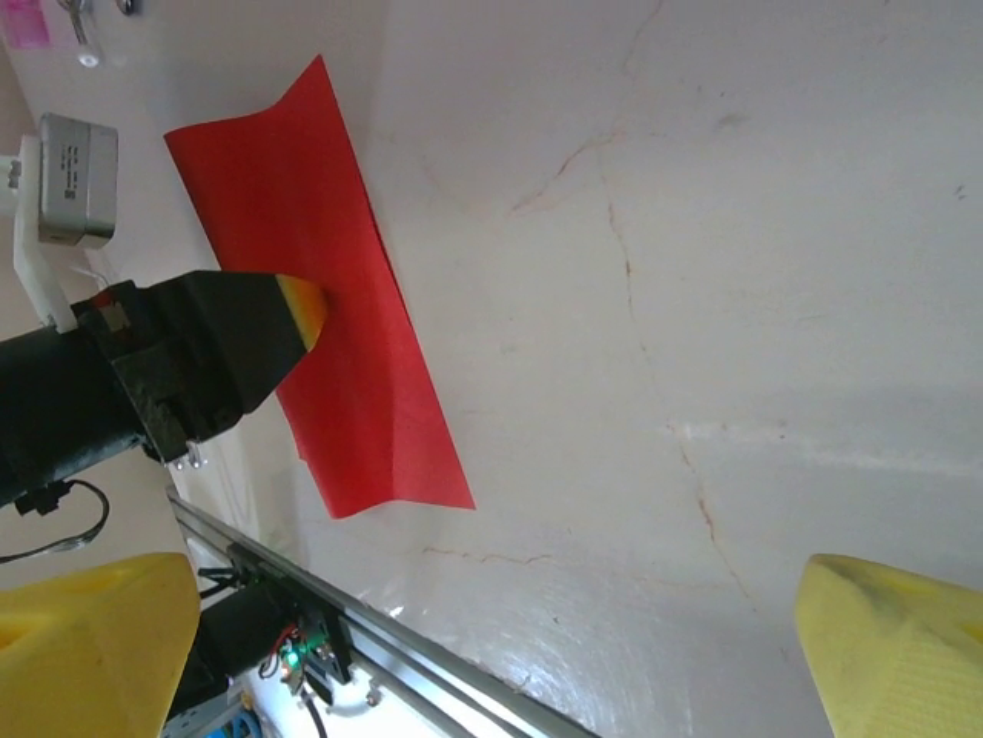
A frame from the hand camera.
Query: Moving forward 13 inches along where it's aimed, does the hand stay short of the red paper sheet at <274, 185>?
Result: no
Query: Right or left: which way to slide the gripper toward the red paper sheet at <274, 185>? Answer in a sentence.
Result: Pretty sure it's left.
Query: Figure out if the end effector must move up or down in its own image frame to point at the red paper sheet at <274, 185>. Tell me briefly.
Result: Should be up.
